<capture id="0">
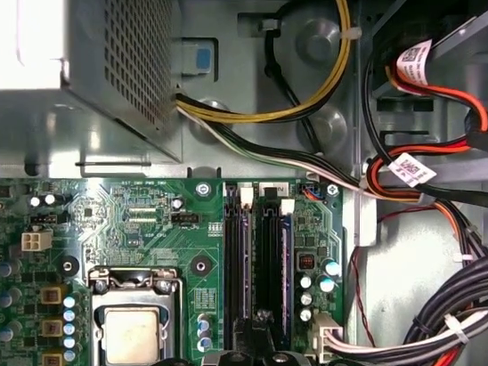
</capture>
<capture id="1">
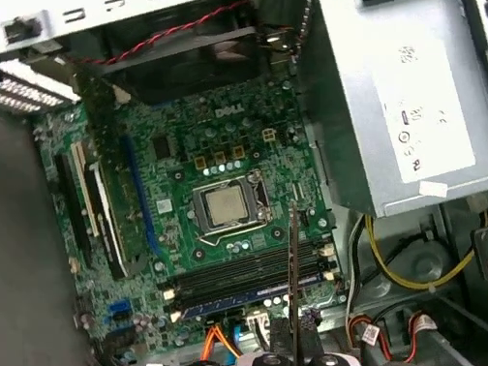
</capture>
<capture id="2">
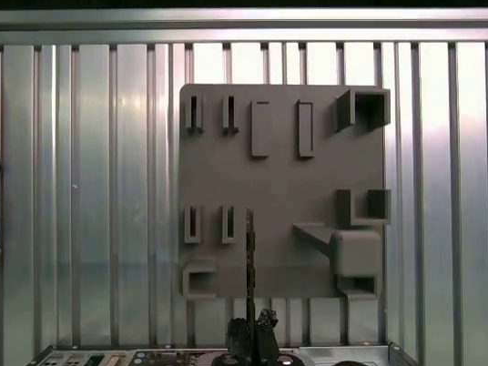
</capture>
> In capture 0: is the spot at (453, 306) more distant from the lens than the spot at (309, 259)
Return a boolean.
False
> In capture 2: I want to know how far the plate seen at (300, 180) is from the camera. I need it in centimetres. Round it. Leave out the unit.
37
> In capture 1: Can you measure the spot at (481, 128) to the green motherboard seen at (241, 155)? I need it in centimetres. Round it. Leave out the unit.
20
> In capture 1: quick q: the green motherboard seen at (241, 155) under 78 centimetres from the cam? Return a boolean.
True
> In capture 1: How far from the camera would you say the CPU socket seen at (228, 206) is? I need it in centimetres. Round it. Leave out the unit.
35
